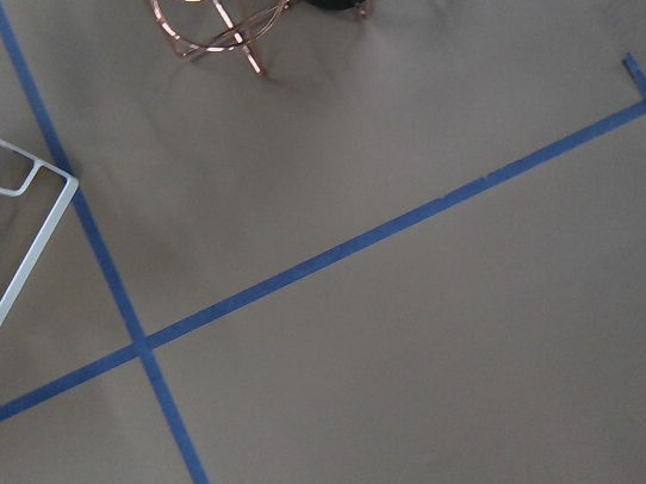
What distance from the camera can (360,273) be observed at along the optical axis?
0.38 metres

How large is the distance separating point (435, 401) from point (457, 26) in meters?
0.27

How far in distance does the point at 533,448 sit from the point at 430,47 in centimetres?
28.4

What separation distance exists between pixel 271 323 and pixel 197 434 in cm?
8.8

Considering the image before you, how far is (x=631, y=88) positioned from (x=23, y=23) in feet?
1.47

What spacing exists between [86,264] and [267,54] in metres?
0.20

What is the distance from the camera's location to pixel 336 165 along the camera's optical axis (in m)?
0.39

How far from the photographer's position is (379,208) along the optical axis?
388mm

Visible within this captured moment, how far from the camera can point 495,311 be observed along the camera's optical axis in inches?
14.93

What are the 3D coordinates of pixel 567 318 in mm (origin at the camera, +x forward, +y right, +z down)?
(378, 164, 51)

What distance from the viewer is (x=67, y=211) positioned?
38.8 cm

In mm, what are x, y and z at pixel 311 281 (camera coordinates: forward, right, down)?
(382, -8, 27)

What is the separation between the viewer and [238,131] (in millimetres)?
395

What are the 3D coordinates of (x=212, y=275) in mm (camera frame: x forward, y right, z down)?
(383, -76, 24)

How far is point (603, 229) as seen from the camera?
38.6cm

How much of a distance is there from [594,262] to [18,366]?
1.309ft

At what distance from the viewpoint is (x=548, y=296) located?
38.0 centimetres

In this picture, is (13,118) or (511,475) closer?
(511,475)

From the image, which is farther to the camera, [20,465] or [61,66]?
[61,66]

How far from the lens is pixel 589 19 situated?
1.327ft
